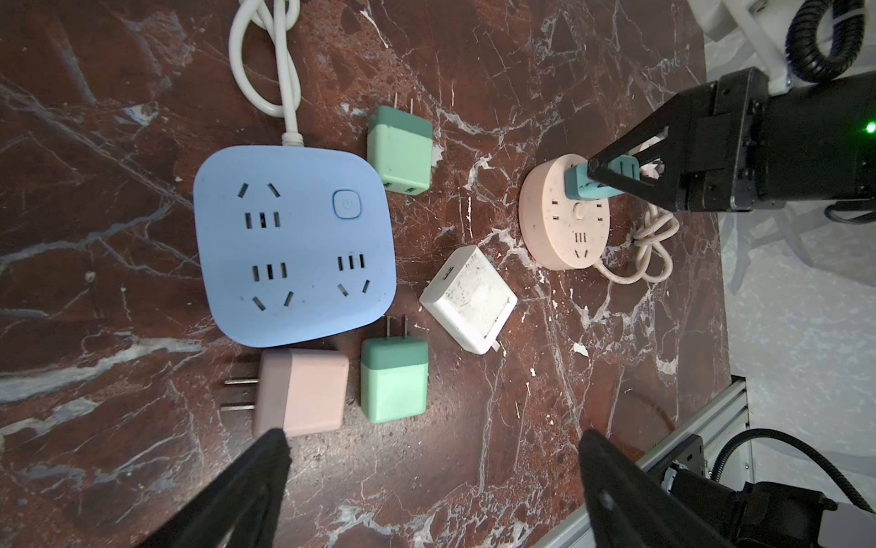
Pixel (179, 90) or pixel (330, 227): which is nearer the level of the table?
pixel (179, 90)

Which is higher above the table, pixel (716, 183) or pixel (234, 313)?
pixel (716, 183)

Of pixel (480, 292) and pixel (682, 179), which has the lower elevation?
pixel (480, 292)

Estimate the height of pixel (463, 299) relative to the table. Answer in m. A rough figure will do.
0.03 m

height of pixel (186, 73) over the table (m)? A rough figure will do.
0.00 m

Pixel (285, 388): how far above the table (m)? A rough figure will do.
0.03 m

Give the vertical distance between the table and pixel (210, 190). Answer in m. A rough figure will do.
0.03 m

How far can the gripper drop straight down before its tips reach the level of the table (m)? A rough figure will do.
0.13 m

